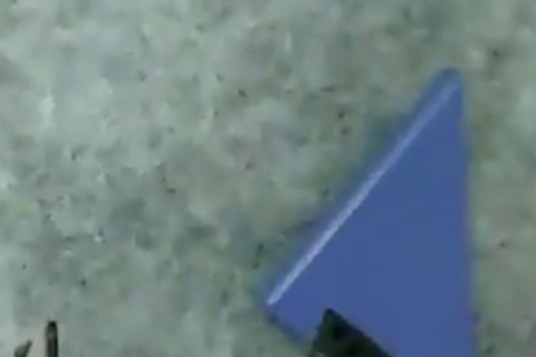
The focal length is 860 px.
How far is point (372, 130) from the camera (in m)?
0.145
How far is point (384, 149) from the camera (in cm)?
13.9
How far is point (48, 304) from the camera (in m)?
0.140
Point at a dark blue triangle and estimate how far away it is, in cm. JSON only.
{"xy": [403, 239], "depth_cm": 13.8}
